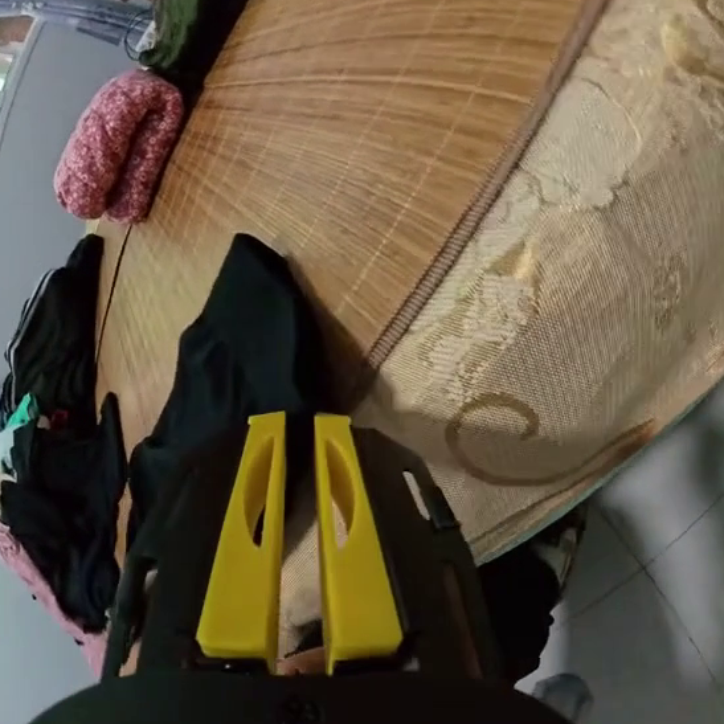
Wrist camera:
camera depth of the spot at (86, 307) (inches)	41.3
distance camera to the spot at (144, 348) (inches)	24.9
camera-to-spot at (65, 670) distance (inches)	41.2
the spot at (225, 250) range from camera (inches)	17.1
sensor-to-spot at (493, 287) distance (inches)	7.9
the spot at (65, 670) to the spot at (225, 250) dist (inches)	89.6
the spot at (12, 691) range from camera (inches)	30.8
